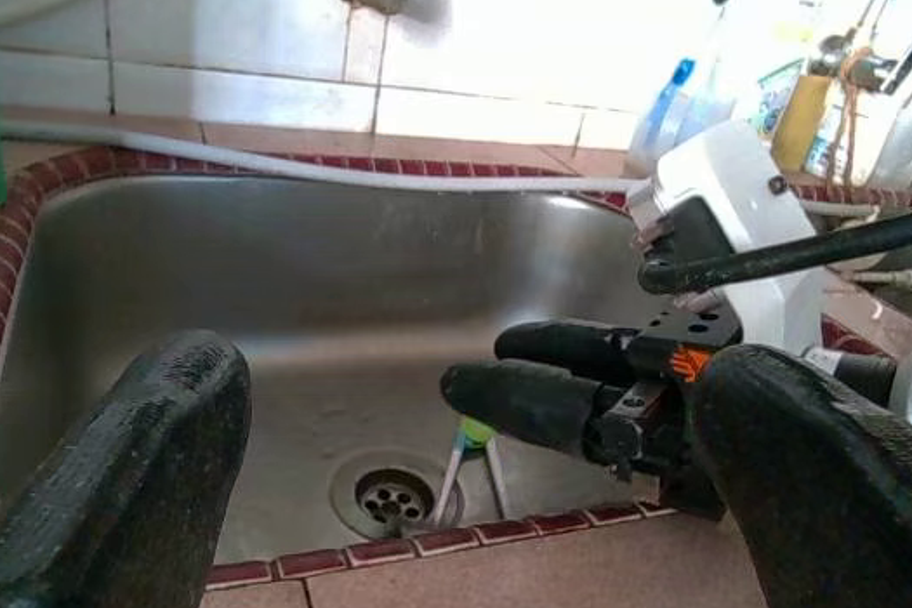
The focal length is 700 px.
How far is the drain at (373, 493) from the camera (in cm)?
45.4
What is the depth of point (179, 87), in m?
0.487
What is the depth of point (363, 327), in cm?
53.6
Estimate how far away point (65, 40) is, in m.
0.448
